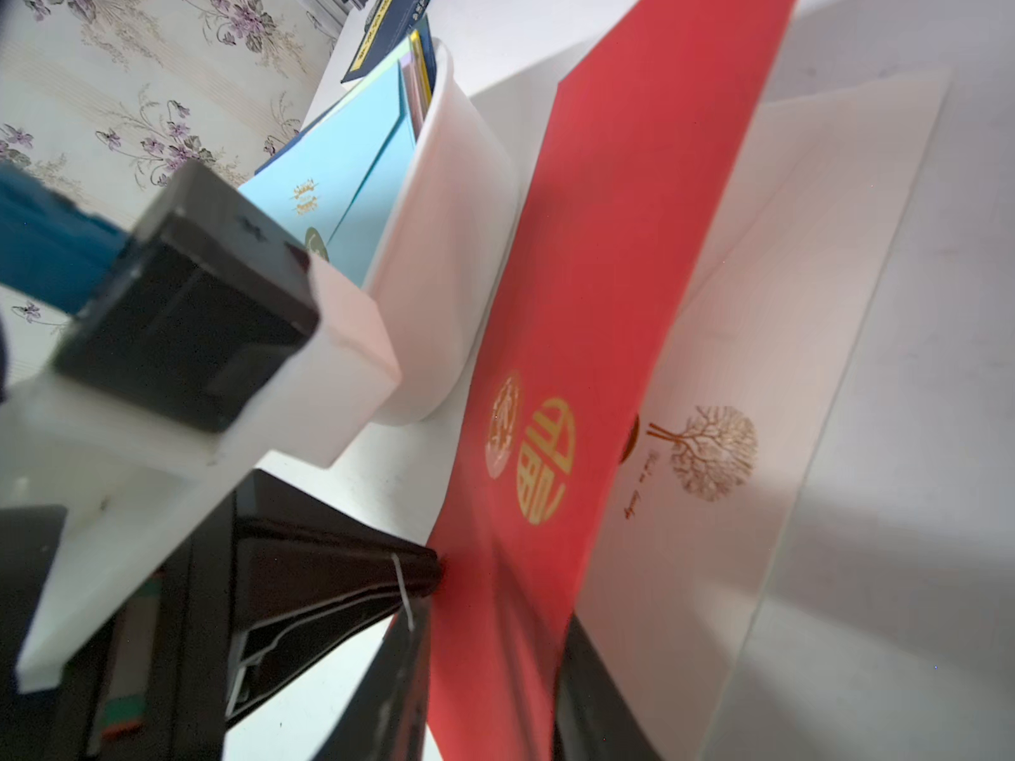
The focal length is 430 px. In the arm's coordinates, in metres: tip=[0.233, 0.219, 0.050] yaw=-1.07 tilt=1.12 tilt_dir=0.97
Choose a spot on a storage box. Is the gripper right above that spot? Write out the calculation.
Storage box: at (446, 276)
Going straight down, the gripper lands at: (518, 620)
Gap right in the picture: about -0.029 m
Gap up in the picture: about 0.114 m
Picture right, in the arm's axes = (cos(yaw), sin(yaw)) = (cos(-1.07), sin(-1.07)) = (0.480, -0.877)
Picture up, in the arm's axes = (-sin(yaw), cos(yaw)) = (0.877, 0.480)
Move = gap right * picture right + gap up * picture up = -0.029 * (0.480, -0.877) + 0.114 * (0.877, 0.480) = (0.086, 0.080) m
Target = tip + move = (0.233, 0.219) + (0.086, 0.080) = (0.319, 0.299) m
Distance to move = sqrt(0.086^2 + 0.080^2) = 0.117 m
Lined up (within 0.02 m)? 0.117 >= 0.02, so no
